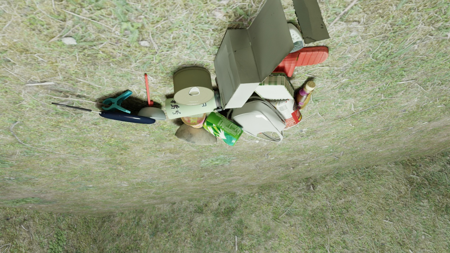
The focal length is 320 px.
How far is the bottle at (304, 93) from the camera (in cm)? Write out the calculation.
Edges: (313, 81), (297, 107)
Actual span ~ 11.6 cm
Apparent span = sqrt((313 - 297)**2 + (107 - 81)**2) = 31 px
Distance from the camera = focal length * actual span / apparent span = 320 * 11.6 / 31 = 119.7 cm
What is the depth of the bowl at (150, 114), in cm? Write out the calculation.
Edges: (139, 111), (166, 117)
Actual span ~ 10.4 cm
Apparent span = sqrt((166 - 139)**2 + (117 - 111)**2) = 28 px
Distance from the camera = focal length * actual span / apparent span = 320 * 10.4 / 28 = 118.9 cm
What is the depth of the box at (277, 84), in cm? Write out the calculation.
Edges: (255, 90), (294, 90)
Actual span ~ 13.0 cm
Apparent span = 294 - 255 = 39 px
Distance from the camera = focal length * actual span / apparent span = 320 * 13.0 / 39 = 106.7 cm
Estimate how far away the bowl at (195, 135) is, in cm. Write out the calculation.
Edges: (175, 131), (216, 139)
Actual span ~ 17.5 cm
Apparent span = sqrt((216 - 175)**2 + (139 - 131)**2) = 42 px
Distance from the camera = focal length * actual span / apparent span = 320 * 17.5 / 42 = 133.3 cm
